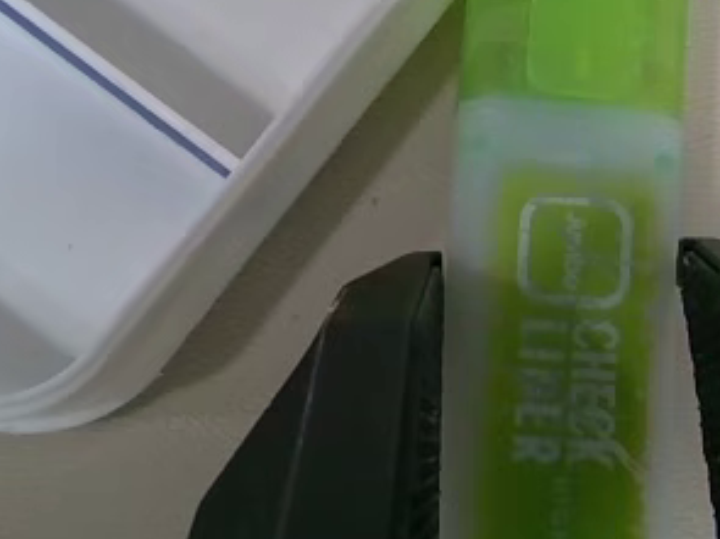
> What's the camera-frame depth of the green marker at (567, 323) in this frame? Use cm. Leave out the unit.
9.6
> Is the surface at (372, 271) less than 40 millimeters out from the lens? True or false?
false
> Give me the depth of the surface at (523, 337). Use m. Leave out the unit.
0.096
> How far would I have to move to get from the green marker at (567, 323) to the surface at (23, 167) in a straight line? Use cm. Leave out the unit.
6.3
